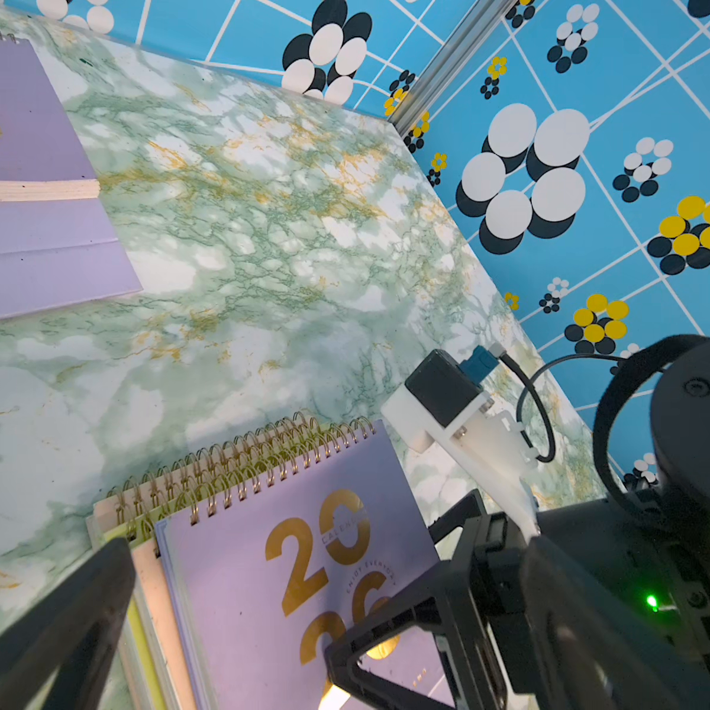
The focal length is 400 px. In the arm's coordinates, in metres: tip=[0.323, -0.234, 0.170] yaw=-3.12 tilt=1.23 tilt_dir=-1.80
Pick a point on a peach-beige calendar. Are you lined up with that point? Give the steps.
Peach-beige calendar: pixel (163, 607)
Spot straight below the gripper: (174, 606)
Gap right in the picture ≈ -0.003 m
Gap up in the picture ≈ 0.000 m
Picture right, in the arm's axes = (cos(yaw), sin(yaw)) = (cos(-3.12), sin(-3.12)) = (-1.000, -0.022)
Picture up, in the arm's axes = (-sin(yaw), cos(yaw)) = (0.022, -1.000)
Move = gap right * picture right + gap up * picture up = -0.003 * (-1.000, -0.022) + 0.000 * (0.022, -1.000) = (0.003, 0.000) m
Goal = tip + move = (0.323, -0.234) + (0.003, 0.000) = (0.326, -0.234) m
Length of the move = sqrt(0.003^2 + 0.000^2) = 0.003 m
Lined up (within 0.02 m)? 0.003 < 0.02, so yes
